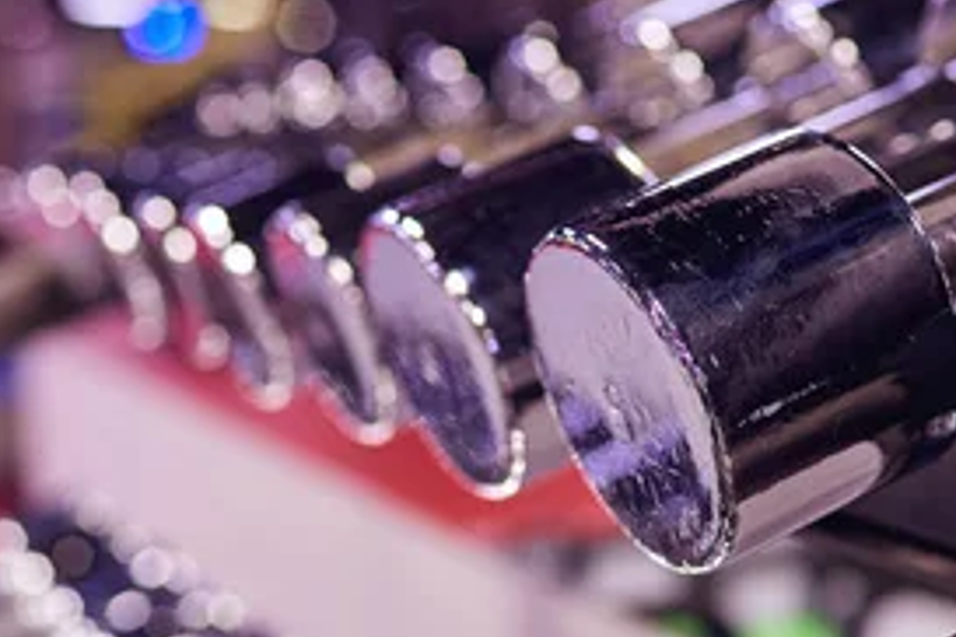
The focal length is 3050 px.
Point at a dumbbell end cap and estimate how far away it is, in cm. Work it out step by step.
Position in the image: (632, 404)
Endpoints: (555, 232), (709, 568)
Span in pixels = sqrt((709 - 555)^2 + (568 - 232)^2) = 370 px
Physical span ≈ 6.7 cm
Distance = focal length * physical span / span in pixels = 3050 * 6.7 / 370 = 55.2 cm
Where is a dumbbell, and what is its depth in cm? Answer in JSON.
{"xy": [929, 117], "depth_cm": 69.3}
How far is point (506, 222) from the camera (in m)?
0.636
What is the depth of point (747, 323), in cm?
53.2
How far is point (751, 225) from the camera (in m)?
0.537
